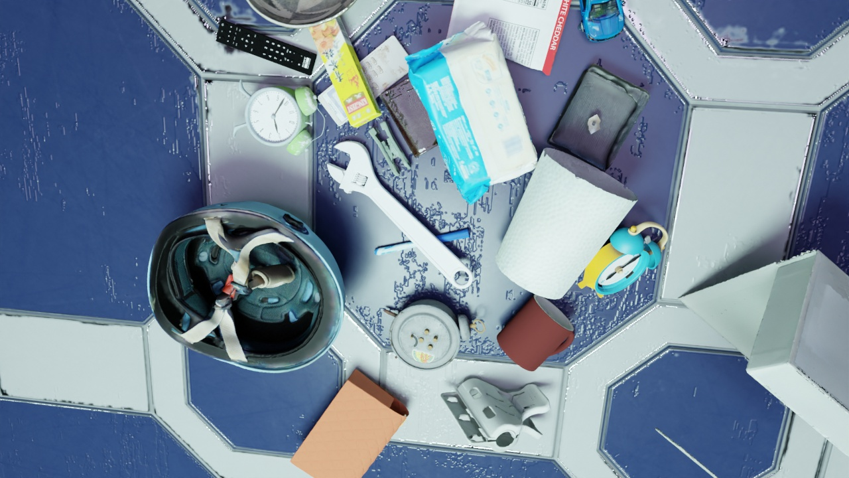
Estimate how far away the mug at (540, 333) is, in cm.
87.1
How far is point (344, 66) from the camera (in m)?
0.79
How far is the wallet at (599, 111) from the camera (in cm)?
79.4
